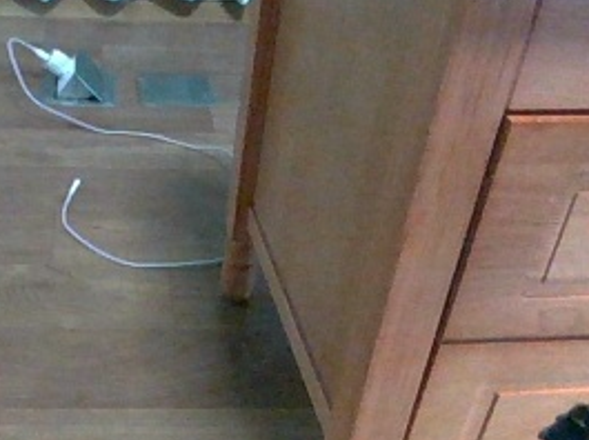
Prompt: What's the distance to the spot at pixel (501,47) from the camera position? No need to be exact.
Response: 17 in

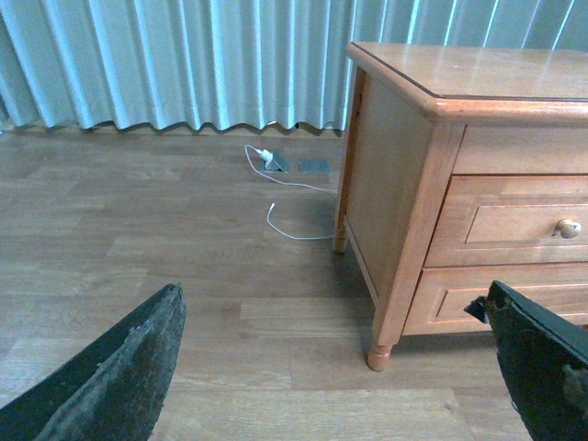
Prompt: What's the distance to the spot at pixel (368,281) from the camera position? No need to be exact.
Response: 28 in

